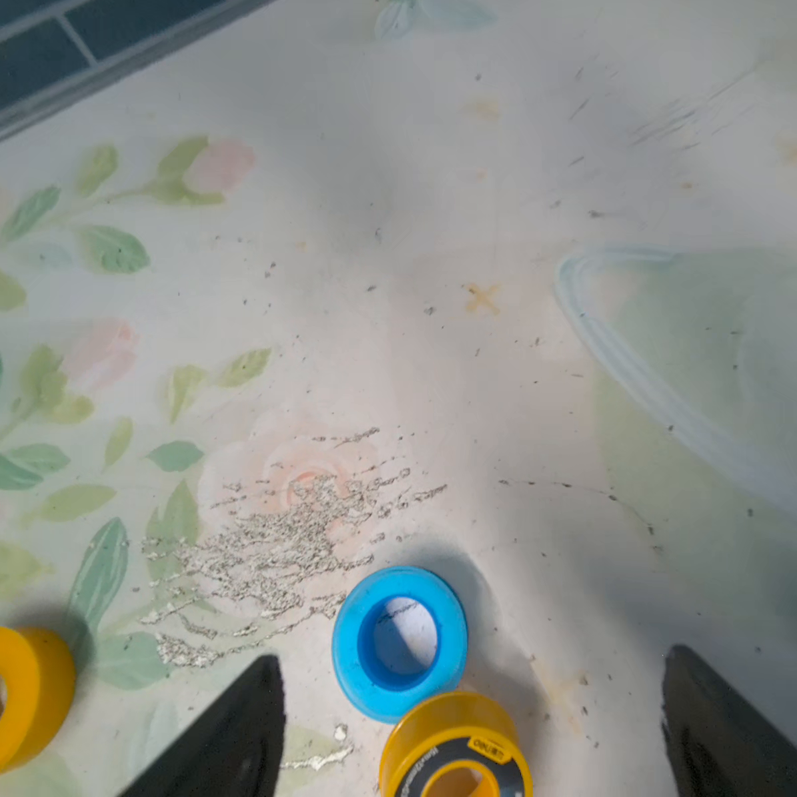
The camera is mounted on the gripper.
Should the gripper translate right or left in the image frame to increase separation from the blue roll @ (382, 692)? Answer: right
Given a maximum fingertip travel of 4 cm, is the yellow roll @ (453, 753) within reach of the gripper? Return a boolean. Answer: false
